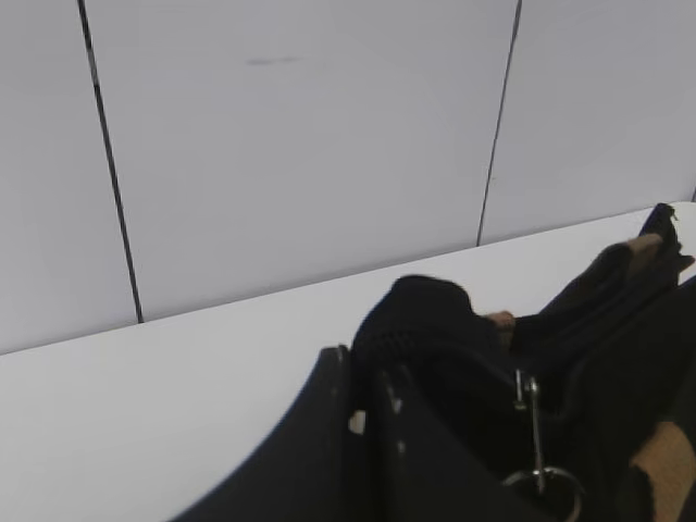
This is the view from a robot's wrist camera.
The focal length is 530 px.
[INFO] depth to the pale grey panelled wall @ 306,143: 530 mm
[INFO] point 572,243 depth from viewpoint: 694 mm
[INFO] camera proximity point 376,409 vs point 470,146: Point 376,409
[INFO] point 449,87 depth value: 571 mm
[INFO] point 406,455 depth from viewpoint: 77 mm
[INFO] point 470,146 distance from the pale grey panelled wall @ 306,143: 203 mm
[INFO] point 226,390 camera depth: 441 mm
